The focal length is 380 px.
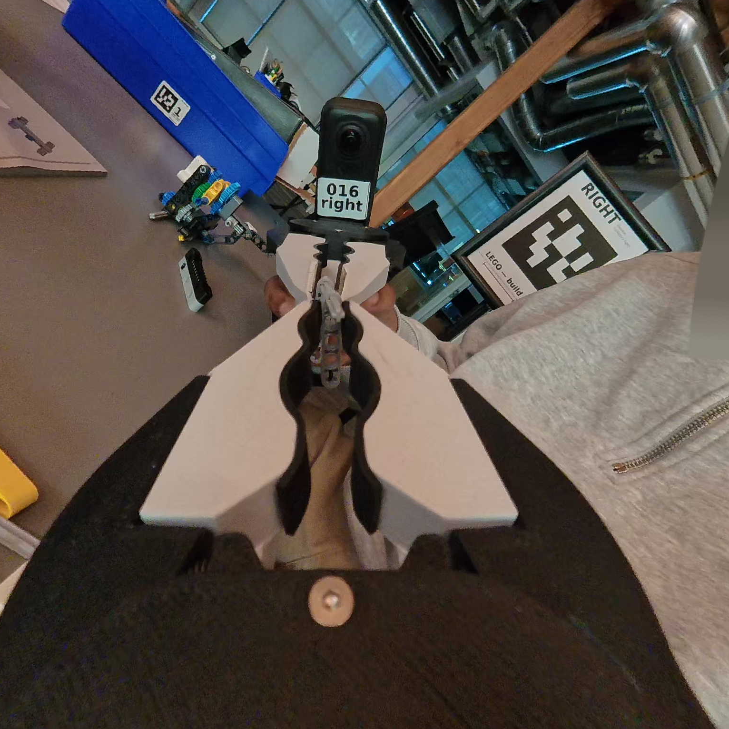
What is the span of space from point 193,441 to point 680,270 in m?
0.41

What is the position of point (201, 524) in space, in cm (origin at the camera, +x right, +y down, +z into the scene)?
(-2.7, 2.6, 6.3)

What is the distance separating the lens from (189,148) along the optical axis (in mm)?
470

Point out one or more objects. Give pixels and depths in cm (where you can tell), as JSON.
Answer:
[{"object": "small colourful assembly", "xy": [201, 204]}, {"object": "blue bin", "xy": [177, 56], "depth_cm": 41.2}, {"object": "grey sweatshirt", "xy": [622, 378], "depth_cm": 29.3}]

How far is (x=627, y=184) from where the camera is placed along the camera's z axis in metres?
3.15

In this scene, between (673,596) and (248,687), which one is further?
(673,596)

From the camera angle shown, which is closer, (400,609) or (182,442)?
(400,609)

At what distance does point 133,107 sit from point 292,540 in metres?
0.51

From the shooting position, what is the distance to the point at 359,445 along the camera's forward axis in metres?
0.08

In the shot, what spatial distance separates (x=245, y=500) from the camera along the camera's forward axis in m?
0.07

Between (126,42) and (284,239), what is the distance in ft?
1.37

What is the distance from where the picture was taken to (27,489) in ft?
0.33

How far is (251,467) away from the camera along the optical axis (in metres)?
0.07

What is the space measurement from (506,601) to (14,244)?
22.0 centimetres

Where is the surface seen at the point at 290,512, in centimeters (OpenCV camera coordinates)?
(-1.4, 2.8, 7.4)

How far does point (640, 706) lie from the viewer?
0.05 m

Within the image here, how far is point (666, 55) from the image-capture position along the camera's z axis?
6.639 ft

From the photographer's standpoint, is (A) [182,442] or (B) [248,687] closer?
(B) [248,687]
